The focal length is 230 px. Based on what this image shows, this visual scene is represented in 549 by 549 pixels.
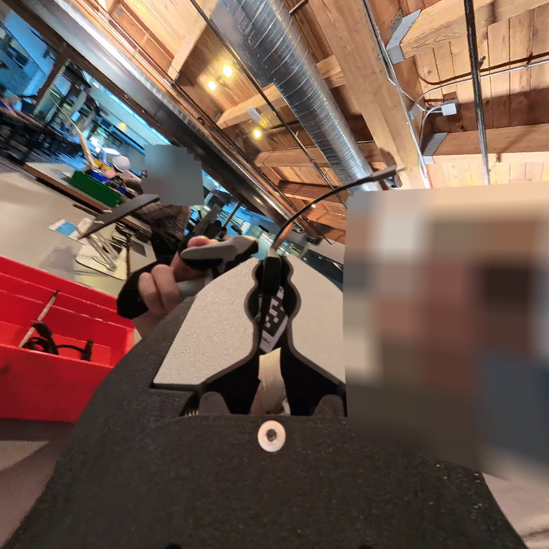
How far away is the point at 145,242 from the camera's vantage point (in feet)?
5.39

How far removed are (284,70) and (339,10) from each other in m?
0.56

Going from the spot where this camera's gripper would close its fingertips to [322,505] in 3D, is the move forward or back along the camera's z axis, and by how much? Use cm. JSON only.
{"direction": "back", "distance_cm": 10.4}

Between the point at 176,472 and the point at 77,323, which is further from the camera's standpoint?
the point at 77,323

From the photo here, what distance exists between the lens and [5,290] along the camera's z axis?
1.240ft

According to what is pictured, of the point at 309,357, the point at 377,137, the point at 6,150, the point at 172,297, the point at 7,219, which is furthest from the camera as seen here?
the point at 6,150

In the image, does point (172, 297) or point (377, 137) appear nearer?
point (172, 297)

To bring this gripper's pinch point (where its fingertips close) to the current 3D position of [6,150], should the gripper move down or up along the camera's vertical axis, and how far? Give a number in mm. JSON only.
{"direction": "up", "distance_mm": 2246}

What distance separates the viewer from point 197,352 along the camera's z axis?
72 mm

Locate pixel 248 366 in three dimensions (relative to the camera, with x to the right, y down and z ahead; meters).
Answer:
(-0.008, 0.029, 0.073)

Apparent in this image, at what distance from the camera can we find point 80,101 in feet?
16.34

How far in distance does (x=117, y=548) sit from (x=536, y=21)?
2996 mm

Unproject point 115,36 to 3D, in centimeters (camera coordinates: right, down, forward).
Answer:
(-282.2, -422.7, 408.5)

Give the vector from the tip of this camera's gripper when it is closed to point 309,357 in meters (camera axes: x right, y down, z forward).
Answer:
(0.012, 0.034, -0.074)

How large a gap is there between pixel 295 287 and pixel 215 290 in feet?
0.11

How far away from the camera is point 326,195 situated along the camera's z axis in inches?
46.64

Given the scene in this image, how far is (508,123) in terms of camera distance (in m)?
2.25

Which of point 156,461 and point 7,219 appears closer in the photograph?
point 156,461

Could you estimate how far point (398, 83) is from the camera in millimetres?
2159

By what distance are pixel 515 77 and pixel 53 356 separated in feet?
10.81

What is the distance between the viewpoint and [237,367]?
0.07 m

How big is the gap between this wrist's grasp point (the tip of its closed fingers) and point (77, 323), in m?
0.49

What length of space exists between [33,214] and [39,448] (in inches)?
41.31

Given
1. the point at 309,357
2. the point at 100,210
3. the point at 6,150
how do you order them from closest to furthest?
the point at 309,357 < the point at 100,210 < the point at 6,150

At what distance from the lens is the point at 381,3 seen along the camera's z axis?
6.120ft

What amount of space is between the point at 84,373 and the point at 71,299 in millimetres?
206

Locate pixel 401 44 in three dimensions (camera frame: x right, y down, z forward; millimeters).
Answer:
(1040, -1881, 1885)
